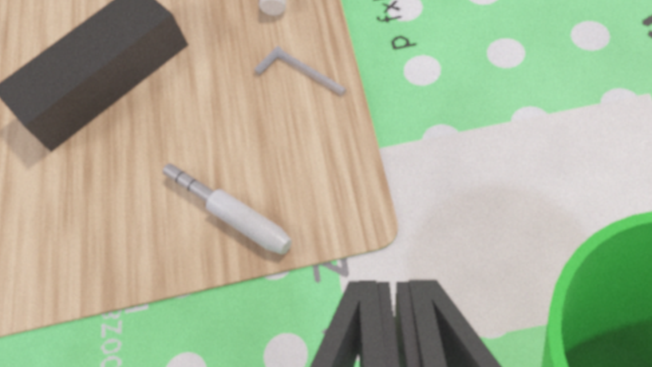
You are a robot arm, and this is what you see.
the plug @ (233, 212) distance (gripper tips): 0.167 metres
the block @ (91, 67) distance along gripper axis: 0.201 metres
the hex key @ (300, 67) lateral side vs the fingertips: left
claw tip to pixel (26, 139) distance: 0.265 metres
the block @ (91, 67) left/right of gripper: left
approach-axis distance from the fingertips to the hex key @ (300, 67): 0.209 metres
